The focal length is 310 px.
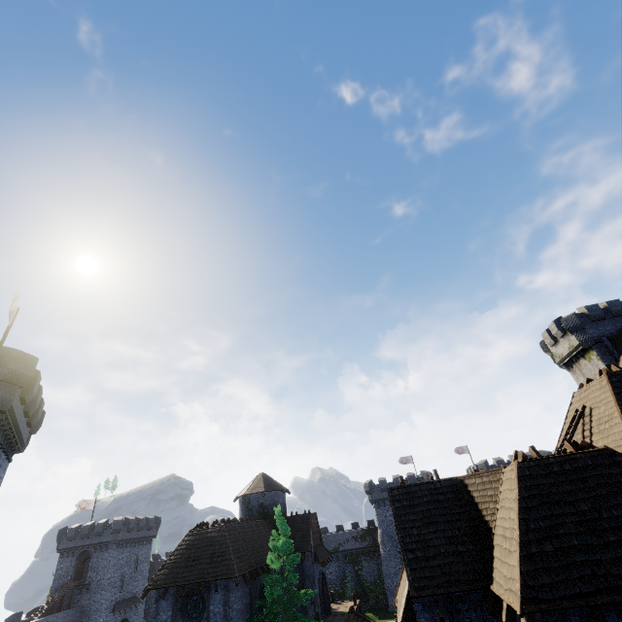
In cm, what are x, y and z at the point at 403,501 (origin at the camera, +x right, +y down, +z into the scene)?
(389, 800, 1302)

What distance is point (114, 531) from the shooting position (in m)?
49.8

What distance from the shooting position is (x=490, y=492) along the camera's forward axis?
11930mm

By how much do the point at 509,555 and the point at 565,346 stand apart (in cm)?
3573

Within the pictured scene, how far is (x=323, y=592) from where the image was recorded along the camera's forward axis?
32.9 metres

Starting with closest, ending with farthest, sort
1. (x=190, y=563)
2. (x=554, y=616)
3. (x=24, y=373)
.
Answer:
(x=554, y=616)
(x=24, y=373)
(x=190, y=563)

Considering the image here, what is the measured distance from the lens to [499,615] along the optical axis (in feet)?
32.7

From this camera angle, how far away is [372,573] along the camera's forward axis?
51438mm

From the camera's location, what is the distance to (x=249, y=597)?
23.4m

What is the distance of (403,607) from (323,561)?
1069 inches

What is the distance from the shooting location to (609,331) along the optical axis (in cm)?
3262

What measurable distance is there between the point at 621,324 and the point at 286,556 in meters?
40.2

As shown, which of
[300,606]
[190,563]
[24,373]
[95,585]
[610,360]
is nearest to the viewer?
[24,373]

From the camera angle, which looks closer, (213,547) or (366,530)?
(213,547)

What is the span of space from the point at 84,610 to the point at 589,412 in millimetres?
68194

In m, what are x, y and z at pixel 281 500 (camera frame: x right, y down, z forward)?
(-3.45, 22.01, 36.22)

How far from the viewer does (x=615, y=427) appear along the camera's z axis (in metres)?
12.3

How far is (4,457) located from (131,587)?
47362 millimetres

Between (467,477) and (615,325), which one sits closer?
(467,477)

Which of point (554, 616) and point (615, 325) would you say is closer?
point (554, 616)

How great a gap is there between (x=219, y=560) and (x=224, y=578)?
56.4 inches

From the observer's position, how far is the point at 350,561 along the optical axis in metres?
52.9

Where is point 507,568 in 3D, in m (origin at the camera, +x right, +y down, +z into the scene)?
(5.70, 7.44, 9.00)
